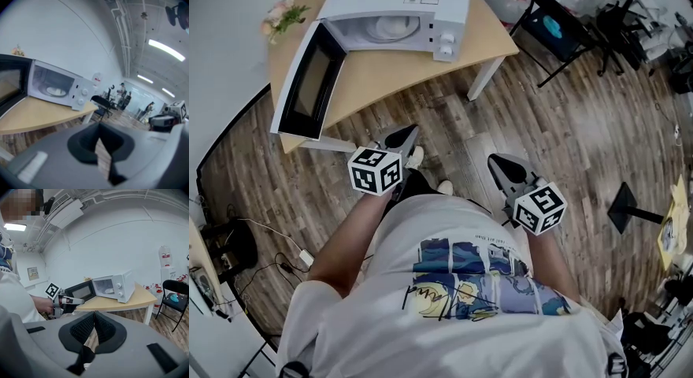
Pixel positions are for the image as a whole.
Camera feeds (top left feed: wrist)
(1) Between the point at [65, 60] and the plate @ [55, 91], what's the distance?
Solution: 86.3 centimetres
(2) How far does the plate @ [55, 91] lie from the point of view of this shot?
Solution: 39.4 centimetres
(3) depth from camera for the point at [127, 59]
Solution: 224.8 centimetres
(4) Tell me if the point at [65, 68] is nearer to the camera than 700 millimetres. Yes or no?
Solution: no
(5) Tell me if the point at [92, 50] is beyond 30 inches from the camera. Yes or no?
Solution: yes
